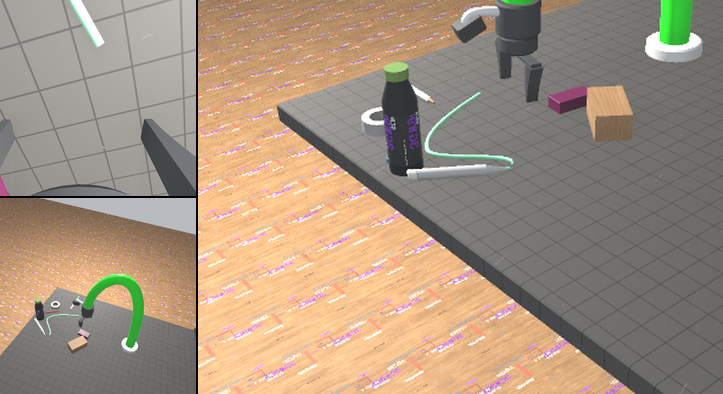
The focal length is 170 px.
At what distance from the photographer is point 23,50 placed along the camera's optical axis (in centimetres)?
9.7

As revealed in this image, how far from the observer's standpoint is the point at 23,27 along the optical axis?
0.303ft

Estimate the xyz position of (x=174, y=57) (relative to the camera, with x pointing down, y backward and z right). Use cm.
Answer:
(-2.5, -10.8, 4.8)

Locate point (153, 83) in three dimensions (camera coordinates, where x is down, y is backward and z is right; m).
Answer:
(-0.009, -0.113, 0.036)

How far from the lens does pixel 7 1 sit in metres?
0.09

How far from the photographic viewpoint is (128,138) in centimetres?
13.0

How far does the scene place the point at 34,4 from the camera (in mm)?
89

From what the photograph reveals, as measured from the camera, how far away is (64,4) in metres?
0.09

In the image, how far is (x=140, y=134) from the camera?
0.13 metres

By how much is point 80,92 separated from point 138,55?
0.04 m

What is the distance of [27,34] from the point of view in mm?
94

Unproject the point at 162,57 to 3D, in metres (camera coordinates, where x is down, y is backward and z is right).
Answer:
(-0.025, -0.107, 0.040)

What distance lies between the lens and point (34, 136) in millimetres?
122
